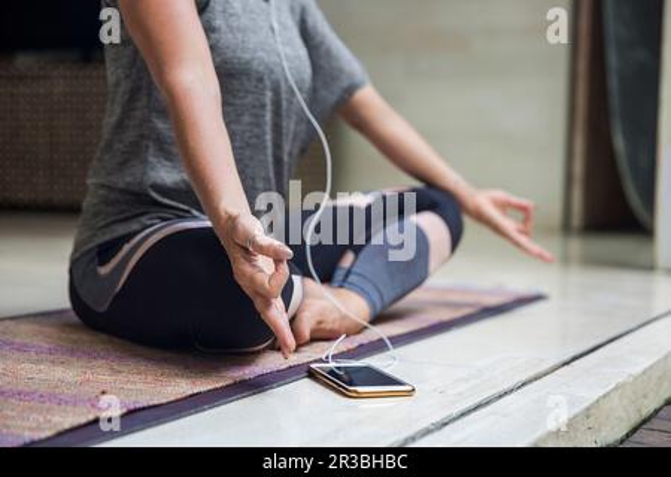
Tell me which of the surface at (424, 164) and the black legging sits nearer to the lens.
black legging
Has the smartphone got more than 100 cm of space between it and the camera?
Yes
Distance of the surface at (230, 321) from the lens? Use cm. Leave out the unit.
208
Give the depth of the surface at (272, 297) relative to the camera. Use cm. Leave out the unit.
186
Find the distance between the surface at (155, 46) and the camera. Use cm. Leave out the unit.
198
